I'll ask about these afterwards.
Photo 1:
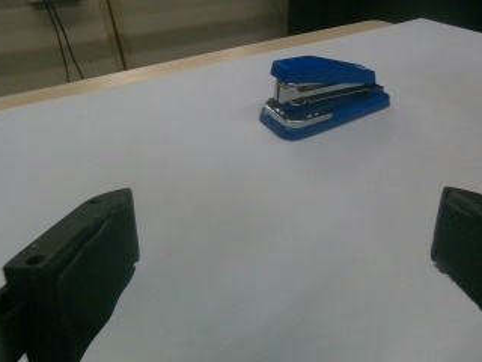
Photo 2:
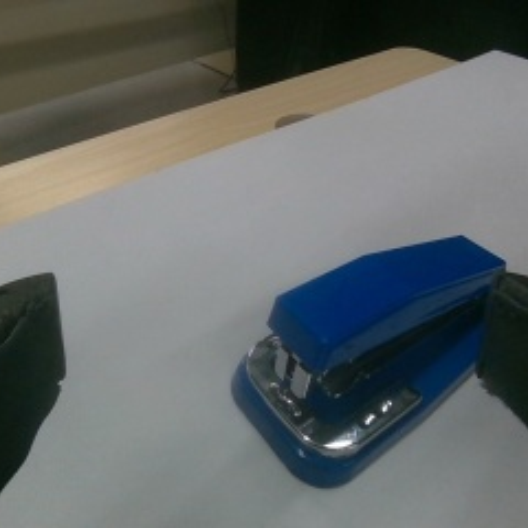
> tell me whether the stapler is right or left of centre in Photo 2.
Right
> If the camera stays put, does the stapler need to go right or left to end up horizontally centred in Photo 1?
Left
